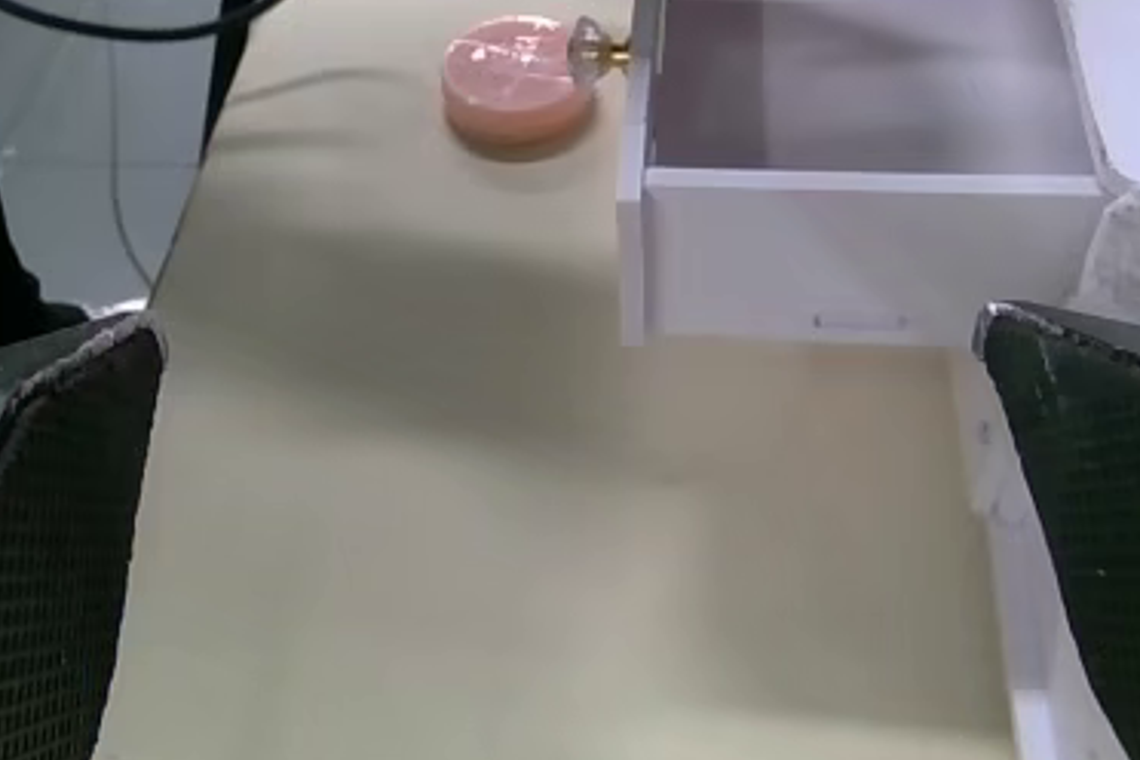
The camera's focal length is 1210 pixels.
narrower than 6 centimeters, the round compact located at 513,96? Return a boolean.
true
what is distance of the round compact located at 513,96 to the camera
40.5 centimeters
